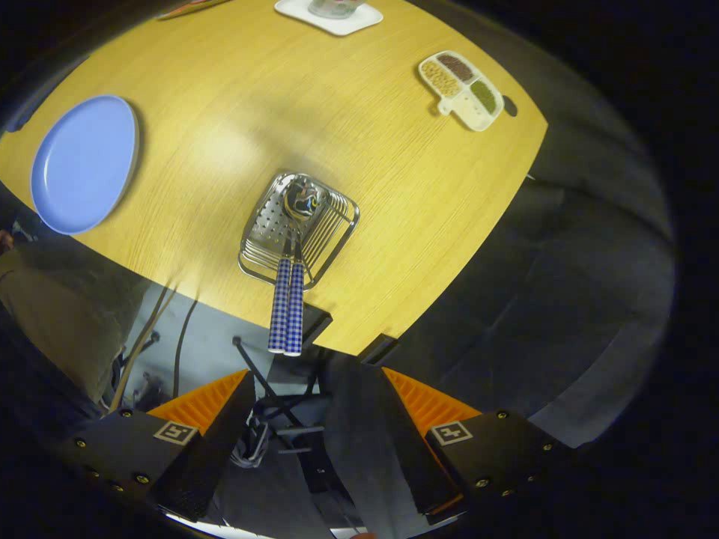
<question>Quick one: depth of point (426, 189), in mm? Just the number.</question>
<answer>338</answer>
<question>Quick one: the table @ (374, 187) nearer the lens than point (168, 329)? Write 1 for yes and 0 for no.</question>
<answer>1</answer>
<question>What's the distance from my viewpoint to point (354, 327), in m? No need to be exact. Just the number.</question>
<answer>0.44</answer>
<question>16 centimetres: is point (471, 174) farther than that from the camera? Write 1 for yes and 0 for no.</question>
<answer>1</answer>
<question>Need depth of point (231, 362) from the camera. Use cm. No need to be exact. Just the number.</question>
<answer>117</answer>
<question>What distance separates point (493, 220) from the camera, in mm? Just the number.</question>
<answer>416</answer>
